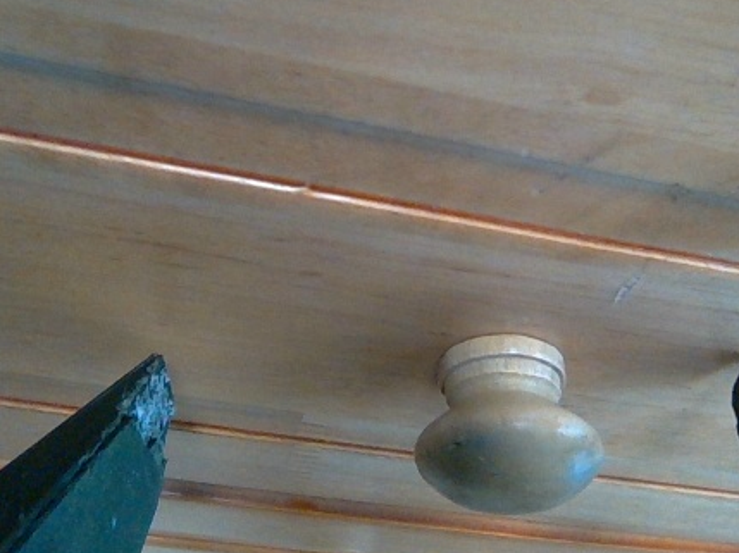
**Give me the range from the camera to the small round pale knob seen at (509, 450). Use mm. A rough figure will do.**
87 millimeters

**What's the minimum gripper opening that fits around the small round pale knob seen at (509, 450)? Use mm. A rough figure will do.**
21 millimeters

